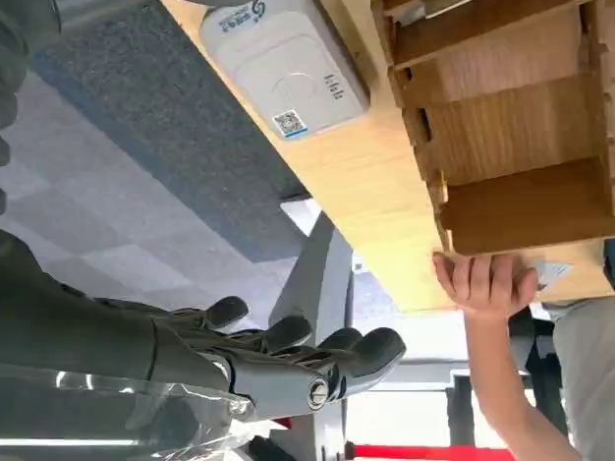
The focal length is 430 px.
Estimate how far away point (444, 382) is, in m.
3.267
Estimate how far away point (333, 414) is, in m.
1.377
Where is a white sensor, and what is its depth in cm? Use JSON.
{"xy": [288, 58], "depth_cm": 30.3}
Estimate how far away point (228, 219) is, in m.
1.935
